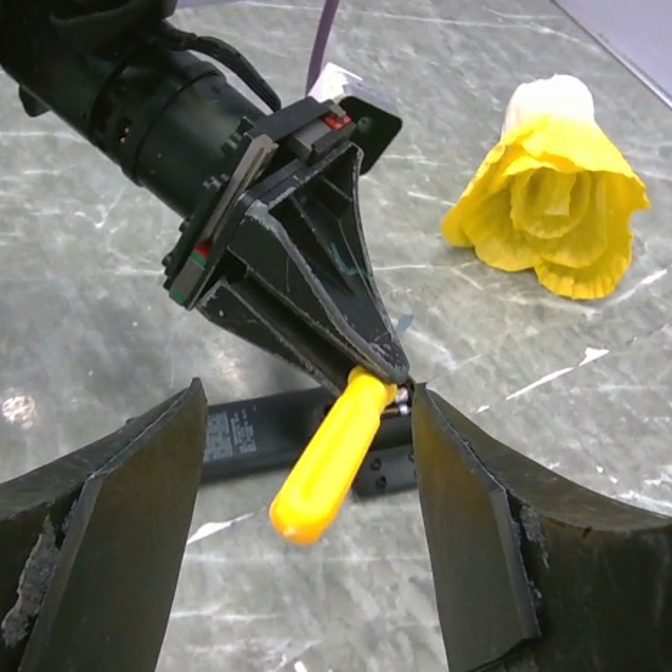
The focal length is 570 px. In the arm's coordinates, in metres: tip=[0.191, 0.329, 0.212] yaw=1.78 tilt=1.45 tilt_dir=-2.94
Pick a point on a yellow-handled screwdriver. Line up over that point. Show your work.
Yellow-handled screwdriver: pixel (311, 495)
Where the gripper would land: (281, 559)
Gap right in the image ≈ 0.003 m
Gap up in the image ≈ -0.019 m, after correcting for the viewing angle (in raw pixels, the point is above the landing spot)
Image right, in the arm's axes = (cos(yaw), sin(yaw)) = (cos(1.78), sin(1.78)) = (-0.208, 0.978)
Image up, in the arm's axes = (-sin(yaw), cos(yaw)) = (-0.978, -0.208)
Move = gap right × image right + gap up × image up = 0.003 × (-0.208, 0.978) + (-0.019) × (-0.978, -0.208) = (0.018, 0.007) m
Goal = tip + move = (0.191, 0.329) + (0.018, 0.007) = (0.209, 0.336) m
Distance to move = √(0.018² + 0.007²) = 0.019 m
Already lined up (within 0.02 m)? 0.019 < 0.02, so yes
